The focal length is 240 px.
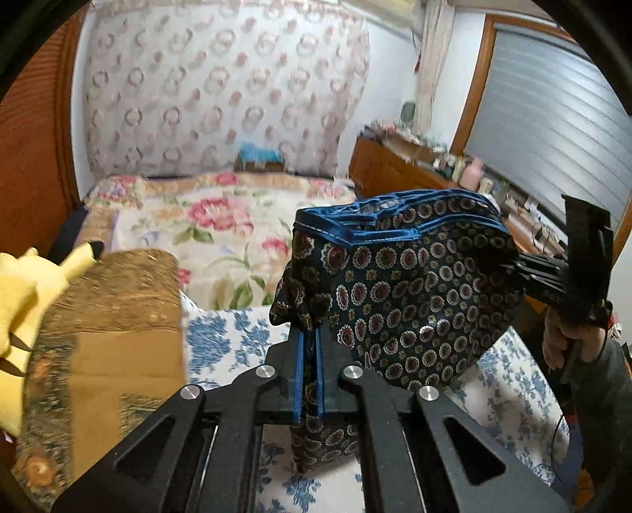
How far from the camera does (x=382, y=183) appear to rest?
5.789 ft

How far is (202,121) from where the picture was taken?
142.6cm

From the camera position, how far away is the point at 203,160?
1.626 m

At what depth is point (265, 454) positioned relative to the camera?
6.16 inches

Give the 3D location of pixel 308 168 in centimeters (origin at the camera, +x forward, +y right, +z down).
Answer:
(199.5, -0.8, -84.0)

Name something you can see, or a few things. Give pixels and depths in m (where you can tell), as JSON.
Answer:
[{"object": "cardboard box", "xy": [259, 164], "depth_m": 1.641}, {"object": "blue-flowered white sheet", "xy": [510, 387]}, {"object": "pink-flowered blanket", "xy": [221, 237], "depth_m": 0.792}]

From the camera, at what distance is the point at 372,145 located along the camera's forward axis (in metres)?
1.798

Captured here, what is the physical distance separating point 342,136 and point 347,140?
60 millimetres

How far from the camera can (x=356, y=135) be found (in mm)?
1926

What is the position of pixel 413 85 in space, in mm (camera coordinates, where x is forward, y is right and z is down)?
(1600, 940, -1626)

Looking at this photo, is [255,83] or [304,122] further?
[304,122]

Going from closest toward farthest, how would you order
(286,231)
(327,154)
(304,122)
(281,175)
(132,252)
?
(132,252) < (286,231) < (281,175) < (304,122) < (327,154)

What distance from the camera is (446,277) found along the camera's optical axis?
0.165 metres

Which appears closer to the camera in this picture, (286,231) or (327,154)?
(286,231)

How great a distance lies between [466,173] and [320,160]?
3.958 feet

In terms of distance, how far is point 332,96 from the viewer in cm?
161.1

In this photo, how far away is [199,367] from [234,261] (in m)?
0.541

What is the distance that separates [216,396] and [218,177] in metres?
1.280
